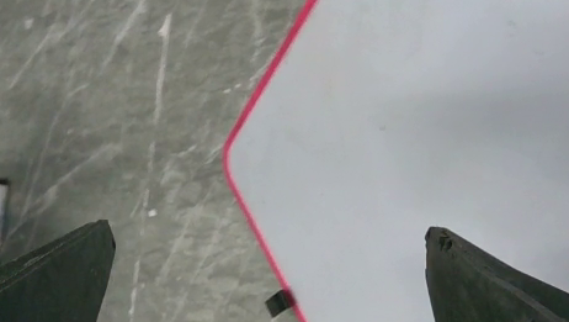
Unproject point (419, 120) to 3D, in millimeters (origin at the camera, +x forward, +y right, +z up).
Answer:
(254, 64, 19)

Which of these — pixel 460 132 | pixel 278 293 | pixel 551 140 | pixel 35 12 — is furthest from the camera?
pixel 35 12

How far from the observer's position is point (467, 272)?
11.1 centimetres

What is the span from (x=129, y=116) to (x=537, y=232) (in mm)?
364

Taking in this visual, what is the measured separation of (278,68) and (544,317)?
0.870 feet

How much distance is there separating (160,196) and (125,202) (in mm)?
38

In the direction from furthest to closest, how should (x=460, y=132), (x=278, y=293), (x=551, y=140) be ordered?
(x=278, y=293) > (x=460, y=132) > (x=551, y=140)

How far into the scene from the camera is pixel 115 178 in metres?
0.477

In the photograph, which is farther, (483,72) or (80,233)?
(483,72)

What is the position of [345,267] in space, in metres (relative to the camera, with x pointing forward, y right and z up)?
(0.315, 0.036, -0.063)

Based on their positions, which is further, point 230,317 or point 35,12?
point 35,12

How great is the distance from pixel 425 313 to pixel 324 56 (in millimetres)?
147

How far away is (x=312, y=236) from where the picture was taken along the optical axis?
0.335 m

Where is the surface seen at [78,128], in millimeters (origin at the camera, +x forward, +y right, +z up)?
(504, -195, 30)

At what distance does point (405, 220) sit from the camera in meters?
0.272

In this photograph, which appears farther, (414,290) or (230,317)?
(230,317)

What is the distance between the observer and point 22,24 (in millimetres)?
555

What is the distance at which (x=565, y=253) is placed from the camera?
209 mm

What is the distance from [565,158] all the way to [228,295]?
0.922 ft

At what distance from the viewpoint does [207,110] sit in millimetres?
446

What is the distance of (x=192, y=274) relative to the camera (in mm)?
431

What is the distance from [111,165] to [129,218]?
0.053 m

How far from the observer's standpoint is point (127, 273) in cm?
45.8
